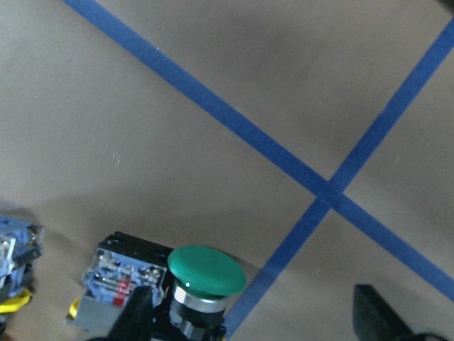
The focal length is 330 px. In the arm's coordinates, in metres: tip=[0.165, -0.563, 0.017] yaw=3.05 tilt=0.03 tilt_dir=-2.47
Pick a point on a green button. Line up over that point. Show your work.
Green button: at (206, 273)
Spot straight below the gripper: (251, 275)
Offset right in the picture ~ -0.022 m
Offset up in the picture ~ 0.015 m
Picture right, in the arm's axes = (cos(yaw), sin(yaw)) = (cos(3.05), sin(3.05)) = (-0.996, 0.091)
Picture up, in the arm's axes = (-sin(yaw), cos(yaw)) = (-0.091, -0.996)
Move = offset right * picture right + offset up * picture up = -0.022 * (-0.996, 0.091) + 0.015 * (-0.091, -0.996) = (0.021, -0.017) m
New position = tip + move = (0.165, -0.563) + (0.021, -0.017) = (0.186, -0.580) m
Distance to move = sqrt(0.021**2 + (-0.017)**2) = 0.027 m
Already lined up (within 0.02 m)? 0.027 >= 0.02, so no
